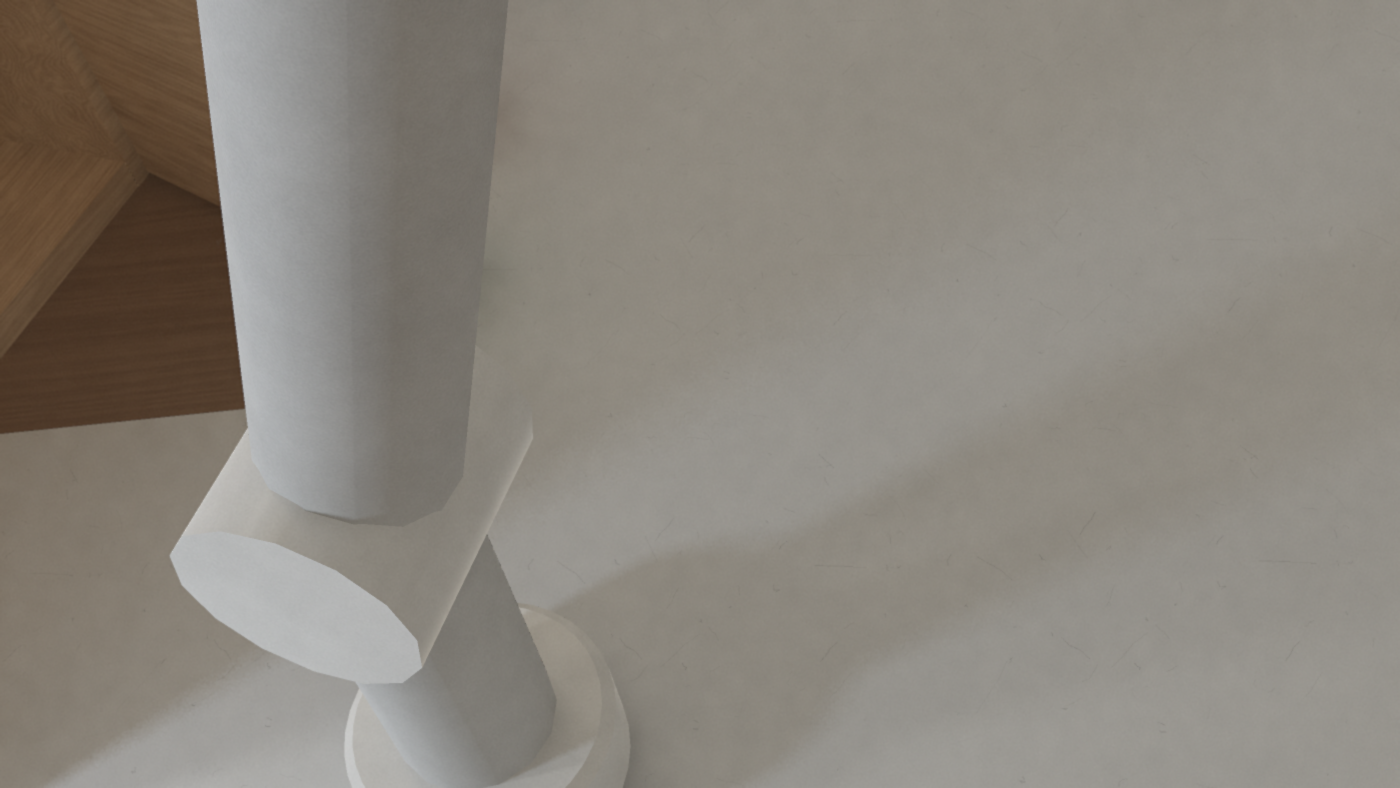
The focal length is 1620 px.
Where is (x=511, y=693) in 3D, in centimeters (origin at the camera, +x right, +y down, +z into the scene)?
(-5.7, 9.1, 49.2)

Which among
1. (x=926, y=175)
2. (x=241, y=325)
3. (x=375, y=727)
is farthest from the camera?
(x=926, y=175)

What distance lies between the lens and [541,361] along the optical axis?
0.674 meters

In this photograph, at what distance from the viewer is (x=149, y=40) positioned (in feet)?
2.212

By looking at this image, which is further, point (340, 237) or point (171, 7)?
point (171, 7)

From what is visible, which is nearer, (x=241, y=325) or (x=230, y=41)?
(x=230, y=41)

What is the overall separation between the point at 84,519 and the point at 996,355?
37.3 cm

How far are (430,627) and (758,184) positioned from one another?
14.10 inches

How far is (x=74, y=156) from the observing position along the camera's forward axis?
0.777 meters

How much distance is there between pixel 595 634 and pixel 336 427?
247 mm

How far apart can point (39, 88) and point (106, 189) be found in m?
0.054

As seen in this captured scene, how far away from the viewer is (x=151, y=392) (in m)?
0.694

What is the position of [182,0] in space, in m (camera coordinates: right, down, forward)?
(-0.201, -0.153, 0.630)

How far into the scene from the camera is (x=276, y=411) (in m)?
0.362

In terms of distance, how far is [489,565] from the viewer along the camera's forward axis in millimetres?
461

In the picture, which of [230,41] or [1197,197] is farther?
[1197,197]

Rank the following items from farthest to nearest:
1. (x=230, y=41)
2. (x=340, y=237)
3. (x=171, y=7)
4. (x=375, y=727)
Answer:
(x=171, y=7) → (x=375, y=727) → (x=340, y=237) → (x=230, y=41)

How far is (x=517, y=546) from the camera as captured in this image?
61.6 centimetres

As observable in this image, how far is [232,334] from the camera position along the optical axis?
70.9cm

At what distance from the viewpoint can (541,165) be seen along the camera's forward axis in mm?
750

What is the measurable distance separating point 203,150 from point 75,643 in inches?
9.07

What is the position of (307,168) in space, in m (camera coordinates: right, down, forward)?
(-0.069, -0.040, 0.286)

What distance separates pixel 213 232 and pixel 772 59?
0.275 meters
